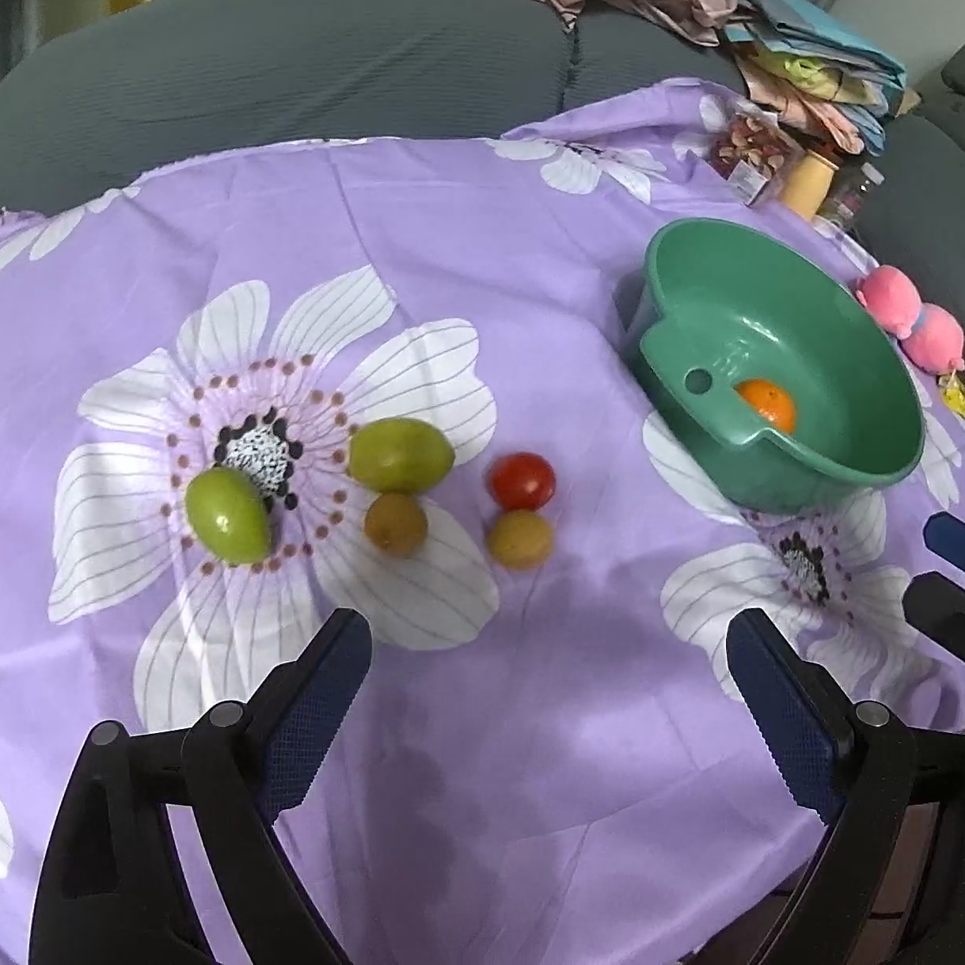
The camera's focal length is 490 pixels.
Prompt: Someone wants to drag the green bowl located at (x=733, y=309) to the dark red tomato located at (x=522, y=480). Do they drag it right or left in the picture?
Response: Left

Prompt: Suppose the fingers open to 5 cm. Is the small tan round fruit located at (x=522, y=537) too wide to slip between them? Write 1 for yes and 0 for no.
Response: 0

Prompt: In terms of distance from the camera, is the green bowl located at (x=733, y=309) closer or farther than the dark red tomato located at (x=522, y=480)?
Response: Farther

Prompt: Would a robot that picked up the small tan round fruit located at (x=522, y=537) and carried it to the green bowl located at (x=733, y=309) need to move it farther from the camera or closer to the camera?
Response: Farther

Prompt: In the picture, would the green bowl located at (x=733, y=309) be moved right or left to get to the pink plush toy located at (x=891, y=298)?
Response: Right

